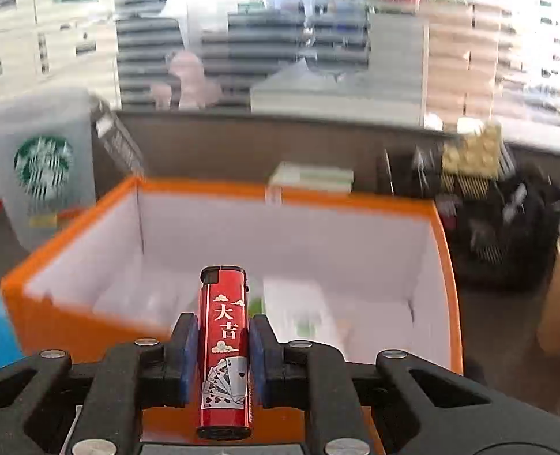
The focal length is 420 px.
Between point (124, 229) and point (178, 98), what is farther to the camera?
point (178, 98)

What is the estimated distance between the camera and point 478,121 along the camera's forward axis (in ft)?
1.487

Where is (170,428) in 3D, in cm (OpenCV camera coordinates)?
(-6.7, 13.1, 25.2)

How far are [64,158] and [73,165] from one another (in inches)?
0.64

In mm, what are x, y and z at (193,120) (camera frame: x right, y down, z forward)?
(-108, -137, 530)

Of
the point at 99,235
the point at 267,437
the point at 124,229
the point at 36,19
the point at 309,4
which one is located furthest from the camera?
the point at 36,19

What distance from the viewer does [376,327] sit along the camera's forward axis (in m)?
0.370

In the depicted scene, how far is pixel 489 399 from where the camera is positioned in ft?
0.231

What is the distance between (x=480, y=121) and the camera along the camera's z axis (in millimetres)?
453

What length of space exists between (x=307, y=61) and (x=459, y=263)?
0.918 feet

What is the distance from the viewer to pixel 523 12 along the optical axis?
0.382 meters

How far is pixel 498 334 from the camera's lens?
14.28 inches

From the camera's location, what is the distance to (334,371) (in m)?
0.085

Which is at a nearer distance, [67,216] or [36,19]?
[67,216]

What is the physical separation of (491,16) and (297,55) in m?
0.234

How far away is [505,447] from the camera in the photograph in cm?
5.5

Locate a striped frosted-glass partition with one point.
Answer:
[293,30]

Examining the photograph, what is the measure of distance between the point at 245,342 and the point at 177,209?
0.300 meters
